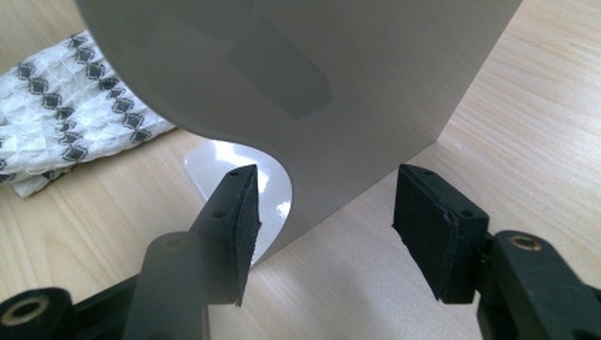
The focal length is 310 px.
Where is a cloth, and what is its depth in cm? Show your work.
Position in the image: (75, 118)
Edge pixels: (39, 53), (89, 159)
Size in the image = sqrt((89 - 39)^2 + (159 - 53)^2) = 117 px
Physical size: about 7.2 cm
Distance = focal length * physical size / size in the image = 310 * 7.2 / 117 = 19.1 cm
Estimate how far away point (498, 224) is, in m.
0.163
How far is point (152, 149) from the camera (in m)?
0.196
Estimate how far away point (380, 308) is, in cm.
14.4
